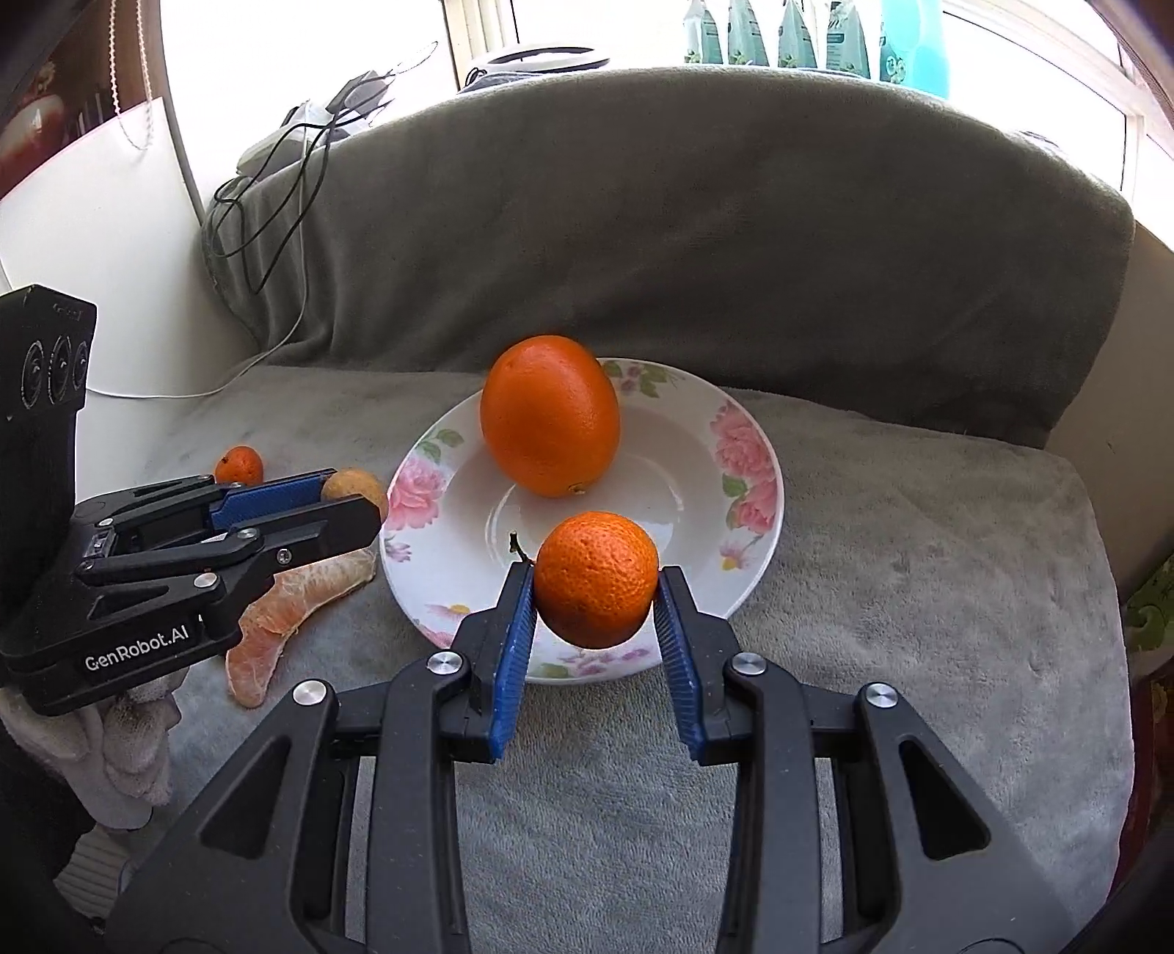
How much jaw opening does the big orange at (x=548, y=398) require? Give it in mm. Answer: 63 mm
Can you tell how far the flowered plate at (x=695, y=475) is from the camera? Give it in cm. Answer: 21 cm
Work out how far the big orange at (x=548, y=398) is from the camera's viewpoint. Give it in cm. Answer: 19 cm
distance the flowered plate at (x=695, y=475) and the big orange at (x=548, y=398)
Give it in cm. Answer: 8 cm
